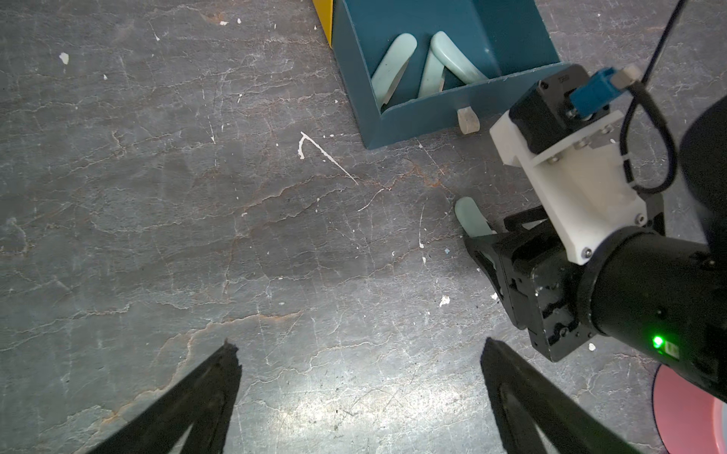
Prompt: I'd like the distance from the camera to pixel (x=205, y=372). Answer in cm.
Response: Pixel (x=205, y=372) sits about 7.9 cm away.

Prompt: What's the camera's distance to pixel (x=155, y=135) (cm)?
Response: It's 21.3 cm away.

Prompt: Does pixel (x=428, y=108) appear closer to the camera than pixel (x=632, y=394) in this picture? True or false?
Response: true

